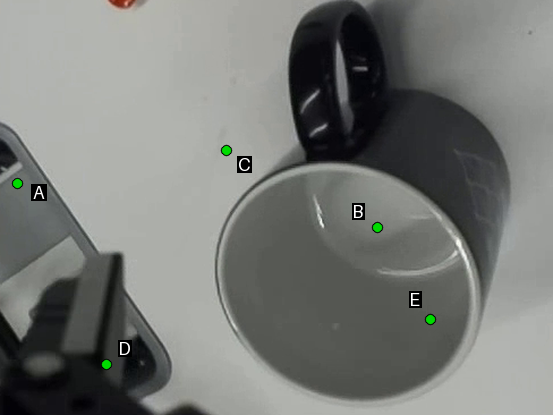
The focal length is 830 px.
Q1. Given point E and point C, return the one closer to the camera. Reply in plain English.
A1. Point E is closest.

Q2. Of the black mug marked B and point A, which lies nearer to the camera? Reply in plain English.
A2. The nearer one is the black mug marked B.

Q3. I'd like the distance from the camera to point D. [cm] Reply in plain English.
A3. Close to 12.5 centimeters.

